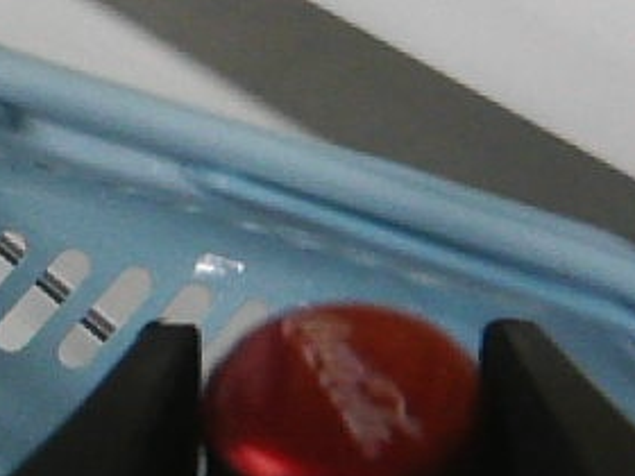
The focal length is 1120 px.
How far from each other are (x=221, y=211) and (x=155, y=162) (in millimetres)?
16

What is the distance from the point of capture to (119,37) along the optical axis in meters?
0.626

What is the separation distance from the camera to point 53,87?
175 millimetres

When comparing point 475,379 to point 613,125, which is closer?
point 475,379

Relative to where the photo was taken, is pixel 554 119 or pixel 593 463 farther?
pixel 554 119

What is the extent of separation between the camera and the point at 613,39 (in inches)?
6.86

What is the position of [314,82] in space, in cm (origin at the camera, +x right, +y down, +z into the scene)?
(-0.1, -8.3, 59.6)

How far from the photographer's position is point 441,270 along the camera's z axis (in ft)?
0.544

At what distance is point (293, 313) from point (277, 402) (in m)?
0.012

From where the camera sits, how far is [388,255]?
0.552 feet

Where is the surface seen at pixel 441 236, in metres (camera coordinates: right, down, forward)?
(0.018, 0.000, 0.162)

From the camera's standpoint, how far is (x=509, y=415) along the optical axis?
0.346 feet

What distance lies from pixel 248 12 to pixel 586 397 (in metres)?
0.559

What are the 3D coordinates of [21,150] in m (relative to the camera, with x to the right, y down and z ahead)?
(-0.050, -0.015, 0.190)

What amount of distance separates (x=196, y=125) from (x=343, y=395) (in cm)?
7.5

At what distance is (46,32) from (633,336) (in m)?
0.525

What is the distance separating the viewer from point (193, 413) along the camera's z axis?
11.1 cm

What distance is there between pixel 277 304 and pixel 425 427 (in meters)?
0.242

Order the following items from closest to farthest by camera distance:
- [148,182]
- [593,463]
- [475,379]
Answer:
[593,463] < [475,379] < [148,182]

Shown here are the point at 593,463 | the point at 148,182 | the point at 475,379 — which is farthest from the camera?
the point at 148,182

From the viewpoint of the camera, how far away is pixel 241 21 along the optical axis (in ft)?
2.067

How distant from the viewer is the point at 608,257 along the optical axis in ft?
0.529
